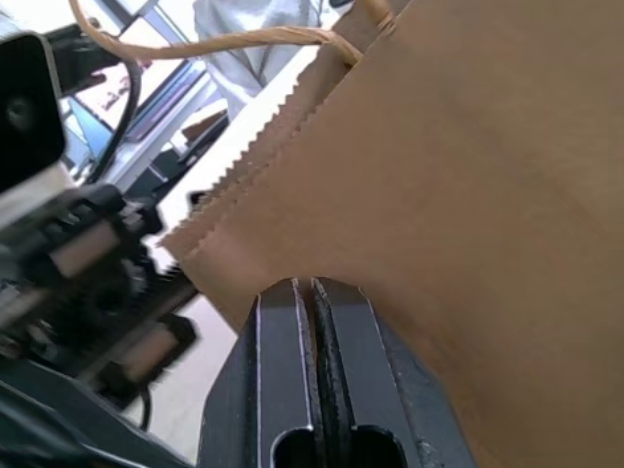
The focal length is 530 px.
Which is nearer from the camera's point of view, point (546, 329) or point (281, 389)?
point (281, 389)

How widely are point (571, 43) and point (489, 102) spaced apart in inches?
0.79

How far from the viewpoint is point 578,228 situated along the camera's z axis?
0.10 m

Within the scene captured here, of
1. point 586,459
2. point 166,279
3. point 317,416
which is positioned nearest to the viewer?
point 317,416

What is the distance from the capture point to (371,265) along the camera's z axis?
10.3 cm

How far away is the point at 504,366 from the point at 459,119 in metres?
0.05

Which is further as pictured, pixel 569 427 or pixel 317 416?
pixel 569 427

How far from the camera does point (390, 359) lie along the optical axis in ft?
0.24

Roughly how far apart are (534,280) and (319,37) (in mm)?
71

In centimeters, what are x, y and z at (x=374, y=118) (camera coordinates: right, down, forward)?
(1.2, -2.3, 10.5)

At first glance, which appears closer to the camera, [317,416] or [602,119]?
[317,416]

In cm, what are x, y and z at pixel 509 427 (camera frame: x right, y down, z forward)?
(3.5, 3.5, 9.5)

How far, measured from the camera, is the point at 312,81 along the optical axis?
0.12 m

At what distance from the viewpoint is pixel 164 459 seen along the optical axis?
104mm

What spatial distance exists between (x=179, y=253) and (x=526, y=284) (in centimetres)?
7.6

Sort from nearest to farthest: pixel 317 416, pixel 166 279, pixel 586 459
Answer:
pixel 317 416
pixel 586 459
pixel 166 279

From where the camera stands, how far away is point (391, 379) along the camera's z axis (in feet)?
0.23

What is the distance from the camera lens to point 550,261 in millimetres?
98

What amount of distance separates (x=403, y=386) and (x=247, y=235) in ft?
0.17

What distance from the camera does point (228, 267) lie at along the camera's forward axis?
0.11 meters

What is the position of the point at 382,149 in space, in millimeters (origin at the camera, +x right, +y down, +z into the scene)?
(13, -16, 104)

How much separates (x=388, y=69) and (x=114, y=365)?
100mm

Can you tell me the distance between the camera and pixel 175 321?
5.96 inches
